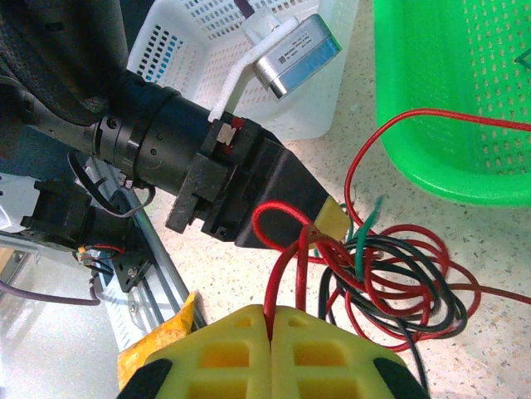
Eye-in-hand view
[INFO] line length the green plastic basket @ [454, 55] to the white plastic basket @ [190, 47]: 15.9 inches
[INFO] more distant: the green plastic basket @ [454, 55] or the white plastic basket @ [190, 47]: The white plastic basket
